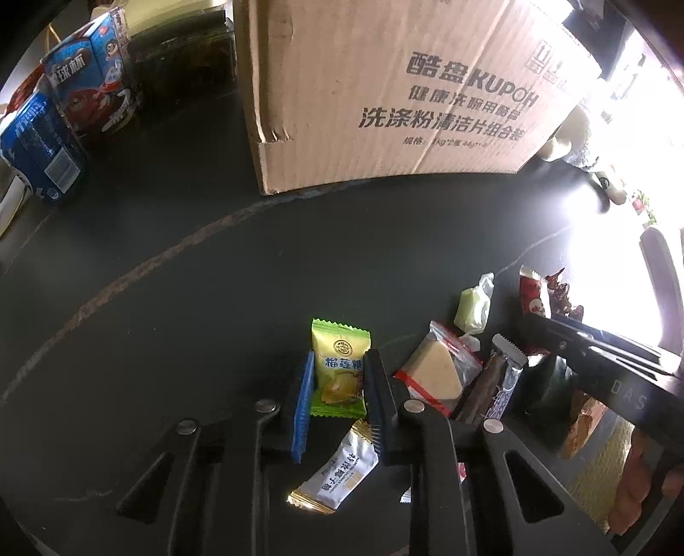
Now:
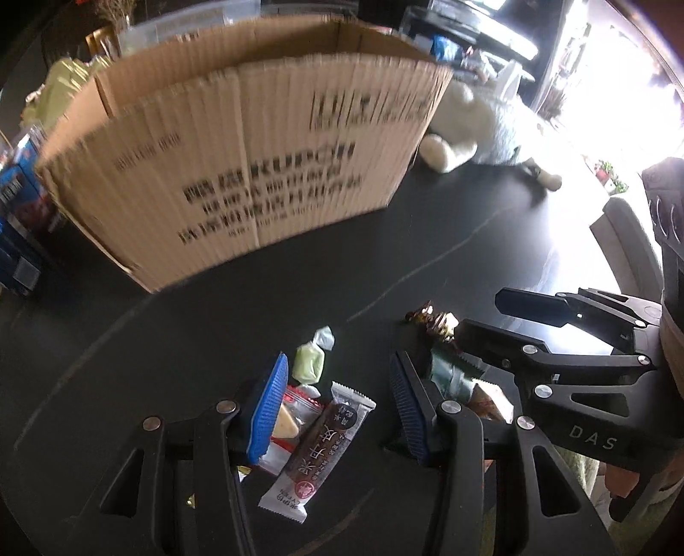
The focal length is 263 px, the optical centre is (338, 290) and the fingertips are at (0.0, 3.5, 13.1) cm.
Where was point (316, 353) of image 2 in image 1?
[484, 299]
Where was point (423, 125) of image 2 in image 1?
[571, 107]
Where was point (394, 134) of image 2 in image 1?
[557, 105]
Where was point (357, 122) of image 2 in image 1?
[548, 79]
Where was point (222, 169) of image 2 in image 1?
[457, 57]
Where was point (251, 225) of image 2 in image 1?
[429, 137]
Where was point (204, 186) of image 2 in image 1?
[431, 64]
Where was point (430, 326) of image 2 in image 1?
[560, 294]
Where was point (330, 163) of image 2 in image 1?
[517, 105]
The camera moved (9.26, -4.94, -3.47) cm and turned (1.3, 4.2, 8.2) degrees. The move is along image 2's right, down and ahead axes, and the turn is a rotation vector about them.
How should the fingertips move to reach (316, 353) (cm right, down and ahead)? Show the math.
Match in image 1: (484, 299)
Lens distortion: too large to triangulate
Estimated depth ≈ 17.4 cm
Right of the camera = (x - centre x) · depth / focal length = (316 - 338) · 17.4 / 263 = -1.5 cm
Down from the camera = (y - centre y) · depth / focal length = (353 - 290) · 17.4 / 263 = 4.2 cm
Offset = (right, down, depth) - fingertips = (-1.5, 4.2, 17.4) - (0.0, 3.5, 13.1) = (-1.5, 0.7, 4.3) cm
If I closed now, would that point be between the fingertips? no
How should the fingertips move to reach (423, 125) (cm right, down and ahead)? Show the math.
Match in image 1: (571, 107)
Lens distortion: too large to triangulate
Estimated depth ≈ 14.8 cm
Right of the camera ≈ 5.8 cm
Down from the camera ≈ -11.3 cm
Offset = (right, down, depth) - fingertips = (5.8, -11.3, 14.8) - (0.0, 3.5, 13.1) = (5.8, -14.8, 1.7) cm
If I closed now, would that point be between the fingertips? no
